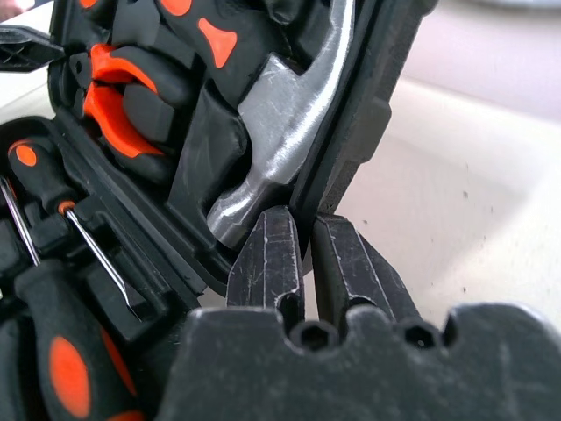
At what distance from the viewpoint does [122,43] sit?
168mm

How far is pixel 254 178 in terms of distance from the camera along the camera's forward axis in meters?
0.107

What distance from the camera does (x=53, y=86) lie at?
223 millimetres

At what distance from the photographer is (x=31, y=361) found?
13.4 cm

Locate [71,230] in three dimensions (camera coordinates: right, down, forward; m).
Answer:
(-0.090, 0.009, 0.149)

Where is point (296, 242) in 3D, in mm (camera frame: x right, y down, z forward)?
(5, 8, 79)

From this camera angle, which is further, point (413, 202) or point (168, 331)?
point (413, 202)

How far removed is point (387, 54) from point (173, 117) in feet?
0.322

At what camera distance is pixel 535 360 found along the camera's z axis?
42 mm

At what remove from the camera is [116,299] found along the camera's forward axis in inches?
5.56

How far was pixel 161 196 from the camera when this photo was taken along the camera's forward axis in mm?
153

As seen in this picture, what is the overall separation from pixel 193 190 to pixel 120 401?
7.7 centimetres

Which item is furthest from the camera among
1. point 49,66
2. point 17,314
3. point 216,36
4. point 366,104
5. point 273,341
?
point 49,66

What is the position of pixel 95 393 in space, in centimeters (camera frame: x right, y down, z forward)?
(-6.2, 6.3, 11.6)

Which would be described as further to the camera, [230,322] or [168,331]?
[168,331]

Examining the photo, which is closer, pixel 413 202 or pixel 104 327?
pixel 104 327

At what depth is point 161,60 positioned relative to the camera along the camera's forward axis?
148mm

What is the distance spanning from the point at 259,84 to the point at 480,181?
0.127 metres

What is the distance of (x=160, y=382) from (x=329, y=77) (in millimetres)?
116

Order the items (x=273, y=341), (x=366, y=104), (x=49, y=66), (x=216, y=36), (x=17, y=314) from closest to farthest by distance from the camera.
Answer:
(x=273, y=341) < (x=366, y=104) < (x=216, y=36) < (x=17, y=314) < (x=49, y=66)

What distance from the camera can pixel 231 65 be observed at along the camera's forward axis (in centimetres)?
11.0

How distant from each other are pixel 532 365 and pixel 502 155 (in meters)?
0.169

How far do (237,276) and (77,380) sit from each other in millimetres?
90
